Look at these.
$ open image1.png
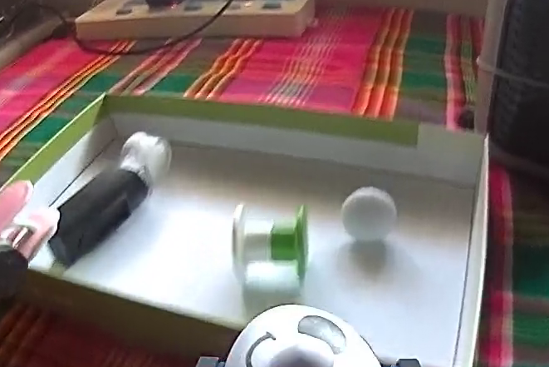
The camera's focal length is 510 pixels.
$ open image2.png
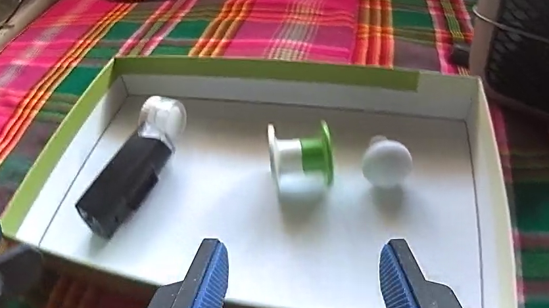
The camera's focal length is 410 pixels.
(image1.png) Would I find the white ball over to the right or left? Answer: right
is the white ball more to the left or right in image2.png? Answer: right
